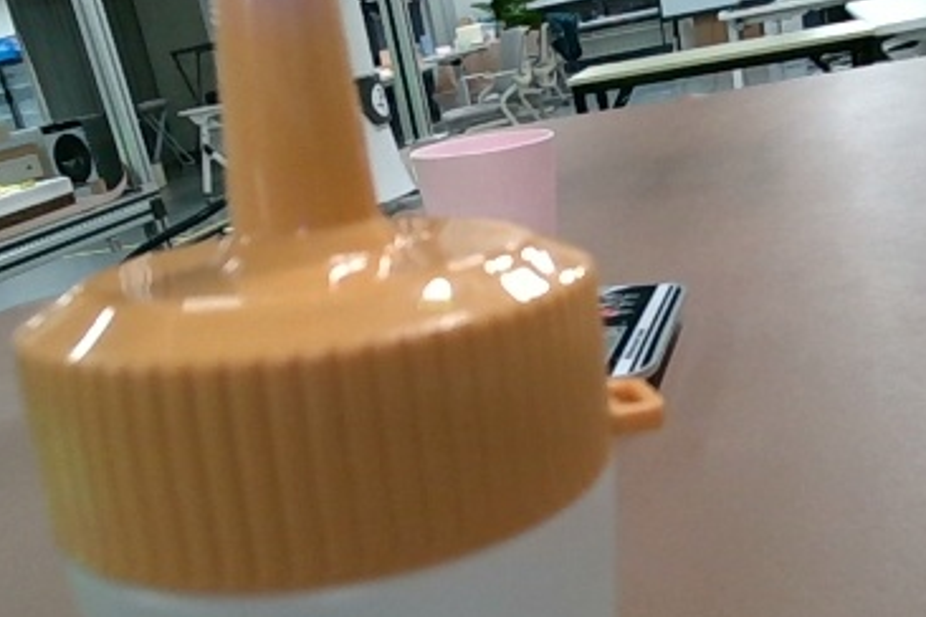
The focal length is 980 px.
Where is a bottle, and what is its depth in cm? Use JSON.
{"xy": [325, 428], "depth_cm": 8.2}
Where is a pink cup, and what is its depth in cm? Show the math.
Location: (487, 175)
Edges: (418, 182), (555, 182)
Size in pixels = 555 − 418 = 137 px
Actual size ≈ 7.0 cm
Distance from the camera = focal length × actual size / size in pixels = 980 × 7.0 / 137 = 50.1 cm
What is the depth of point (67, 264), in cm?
186.3
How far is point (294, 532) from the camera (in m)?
0.08
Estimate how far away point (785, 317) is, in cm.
53.4
